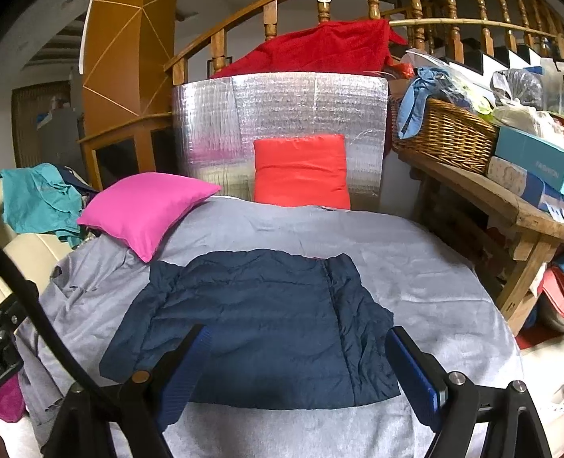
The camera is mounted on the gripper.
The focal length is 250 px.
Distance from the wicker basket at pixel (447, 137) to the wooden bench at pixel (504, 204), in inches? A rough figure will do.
About 14in, straight-line.
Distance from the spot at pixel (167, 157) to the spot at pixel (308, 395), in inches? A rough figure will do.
About 47in, straight-line.
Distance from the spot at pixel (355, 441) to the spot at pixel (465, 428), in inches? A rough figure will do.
About 12in, straight-line.
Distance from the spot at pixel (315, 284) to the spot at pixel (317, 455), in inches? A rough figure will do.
About 12in, straight-line.
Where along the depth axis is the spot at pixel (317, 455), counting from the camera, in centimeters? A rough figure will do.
It's about 22cm away.
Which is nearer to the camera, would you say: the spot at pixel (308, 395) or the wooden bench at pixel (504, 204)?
The spot at pixel (308, 395) is nearer the lens.
